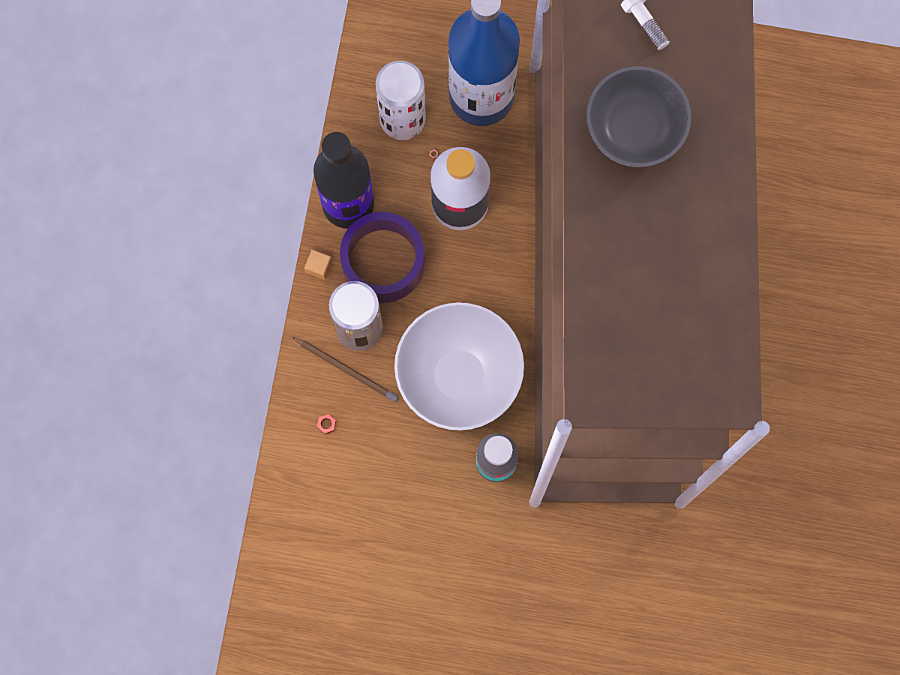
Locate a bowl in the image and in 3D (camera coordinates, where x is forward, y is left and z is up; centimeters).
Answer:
(638, 116), at (163.9, -15.9, 18.6)

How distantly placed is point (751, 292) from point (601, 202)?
14.5cm

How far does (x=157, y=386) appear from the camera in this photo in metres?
3.141

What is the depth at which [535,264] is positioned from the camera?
7.264 ft

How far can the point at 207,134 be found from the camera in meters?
3.221

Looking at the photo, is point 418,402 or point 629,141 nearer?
point 629,141

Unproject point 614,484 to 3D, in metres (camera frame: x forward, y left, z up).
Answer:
(2.162, -0.183, -0.163)

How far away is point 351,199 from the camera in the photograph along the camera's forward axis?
2.106 metres

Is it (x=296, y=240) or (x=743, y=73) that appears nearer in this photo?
(x=743, y=73)

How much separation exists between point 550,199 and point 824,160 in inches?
15.63

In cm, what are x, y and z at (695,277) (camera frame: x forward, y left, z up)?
(161.7, -20.4, 5.0)

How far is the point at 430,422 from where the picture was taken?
83.60 inches

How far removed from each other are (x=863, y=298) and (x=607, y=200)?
2.221ft

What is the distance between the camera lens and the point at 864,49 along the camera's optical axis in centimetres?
226.7

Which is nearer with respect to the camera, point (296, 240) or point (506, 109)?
point (506, 109)

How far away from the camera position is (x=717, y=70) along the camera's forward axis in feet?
5.415

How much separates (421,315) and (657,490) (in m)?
0.327

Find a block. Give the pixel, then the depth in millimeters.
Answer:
(318,264), 2195 millimeters

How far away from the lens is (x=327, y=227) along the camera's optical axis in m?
2.228
